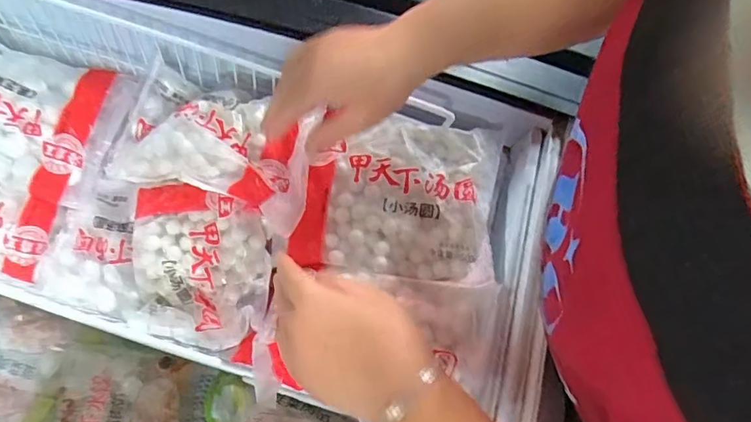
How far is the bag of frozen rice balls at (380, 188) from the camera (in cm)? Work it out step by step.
Edge pixels: (289, 236), (488, 236)
Real span ~ 18.8 cm
Apparent span = 488 - 289 = 199 px
Focal length ~ 500 px
Distance from the camera = focal length * real span / apparent span = 500 * 18.8 / 199 = 47.2 cm
